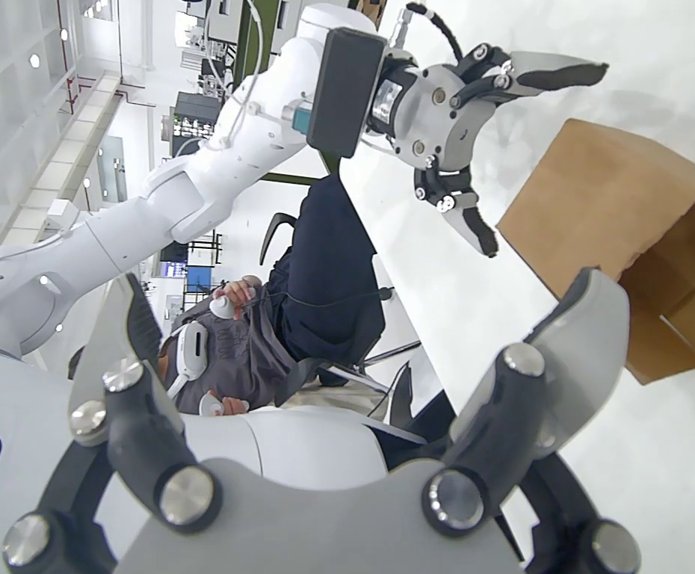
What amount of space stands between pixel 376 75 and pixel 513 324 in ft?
0.841

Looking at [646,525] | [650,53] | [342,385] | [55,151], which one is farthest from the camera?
[55,151]

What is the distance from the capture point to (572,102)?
26.2cm

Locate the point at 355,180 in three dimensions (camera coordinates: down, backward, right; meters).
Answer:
(-0.200, -0.651, 0.011)

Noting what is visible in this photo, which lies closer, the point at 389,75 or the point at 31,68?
the point at 389,75

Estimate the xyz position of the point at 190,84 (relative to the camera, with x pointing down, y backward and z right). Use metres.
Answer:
(-3.550, -5.757, -2.782)

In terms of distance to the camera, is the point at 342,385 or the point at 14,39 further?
the point at 14,39

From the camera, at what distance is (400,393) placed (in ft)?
3.033

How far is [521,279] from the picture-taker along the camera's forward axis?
324 millimetres

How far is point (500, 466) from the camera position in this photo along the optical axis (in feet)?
0.225

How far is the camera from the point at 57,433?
0.320 m

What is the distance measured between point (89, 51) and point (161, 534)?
8.010 meters

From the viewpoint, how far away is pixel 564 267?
196 mm

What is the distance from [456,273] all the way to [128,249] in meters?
0.419

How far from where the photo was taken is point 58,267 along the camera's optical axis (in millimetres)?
426

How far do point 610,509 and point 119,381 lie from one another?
330 mm

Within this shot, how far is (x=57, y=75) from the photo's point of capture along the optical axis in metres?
5.395

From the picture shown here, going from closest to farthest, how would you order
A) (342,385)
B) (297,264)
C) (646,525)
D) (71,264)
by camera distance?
(646,525) < (71,264) < (297,264) < (342,385)

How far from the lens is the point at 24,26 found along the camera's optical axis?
14.339 feet

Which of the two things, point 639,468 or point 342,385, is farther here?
point 342,385

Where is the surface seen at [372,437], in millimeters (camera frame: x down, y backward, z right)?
(223, -550, 35)

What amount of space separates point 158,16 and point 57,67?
2.019 metres

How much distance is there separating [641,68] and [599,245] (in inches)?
5.75
